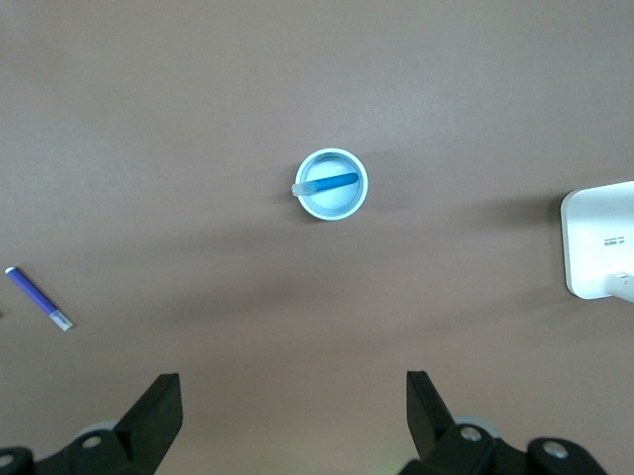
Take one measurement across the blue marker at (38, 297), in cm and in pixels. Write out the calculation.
Physical size: about 13.1 cm
Opposite edges: (9, 268), (68, 327)
Size in the image = sqrt((68 - 9)^2 + (327 - 268)^2) = 83 px
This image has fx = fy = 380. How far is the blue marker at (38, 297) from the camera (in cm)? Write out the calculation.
Distance = focal length * physical size / size in the image = 380 * 13.1 / 83 = 60.0 cm
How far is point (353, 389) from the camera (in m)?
0.633
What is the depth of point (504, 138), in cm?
55.1
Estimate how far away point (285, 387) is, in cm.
63.6
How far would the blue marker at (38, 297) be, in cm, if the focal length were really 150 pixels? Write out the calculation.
Distance = focal length * physical size / size in the image = 150 * 13.1 / 83 = 23.7 cm
